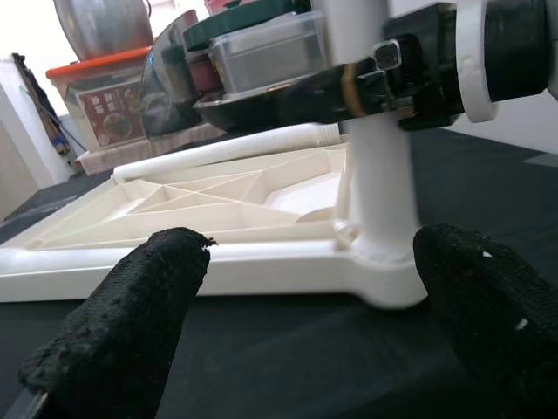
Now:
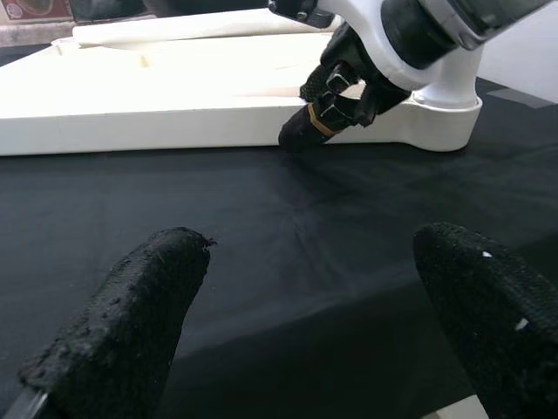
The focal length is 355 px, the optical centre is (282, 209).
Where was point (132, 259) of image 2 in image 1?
on the gripper
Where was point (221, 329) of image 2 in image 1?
out of view
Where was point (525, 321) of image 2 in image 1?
on the gripper
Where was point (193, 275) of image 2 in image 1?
on the gripper
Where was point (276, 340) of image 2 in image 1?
out of view
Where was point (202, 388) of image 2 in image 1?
out of view
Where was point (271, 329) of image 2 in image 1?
out of view
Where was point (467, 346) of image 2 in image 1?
on the gripper
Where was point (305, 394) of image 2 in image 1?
out of view
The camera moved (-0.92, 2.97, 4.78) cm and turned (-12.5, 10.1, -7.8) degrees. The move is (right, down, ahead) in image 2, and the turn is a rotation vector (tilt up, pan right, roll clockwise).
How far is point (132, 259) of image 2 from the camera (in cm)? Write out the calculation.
Match in image 1: it moves with the camera, so can't triangulate
Estimated depth ≈ 7.3 cm
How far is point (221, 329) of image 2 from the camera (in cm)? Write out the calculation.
Match in image 1: out of view, so can't triangulate
Estimated depth ≈ 17.4 cm
